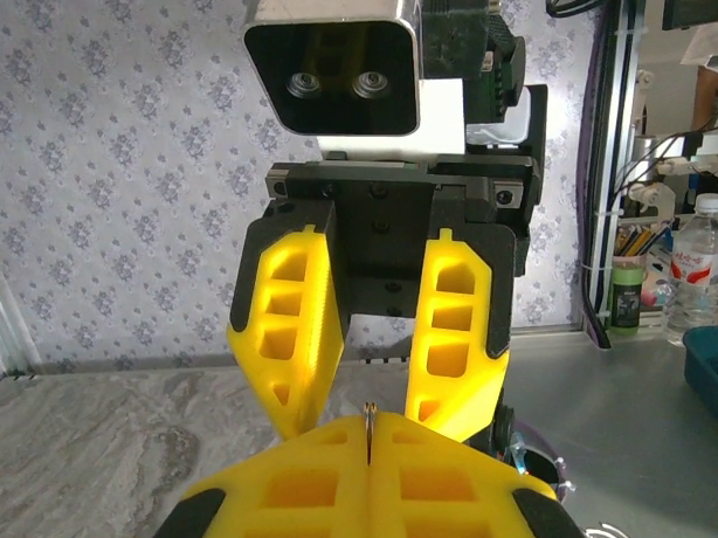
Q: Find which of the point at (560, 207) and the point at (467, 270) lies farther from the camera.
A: the point at (560, 207)
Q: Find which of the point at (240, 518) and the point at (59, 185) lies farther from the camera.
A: the point at (59, 185)
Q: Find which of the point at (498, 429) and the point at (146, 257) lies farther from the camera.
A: the point at (146, 257)
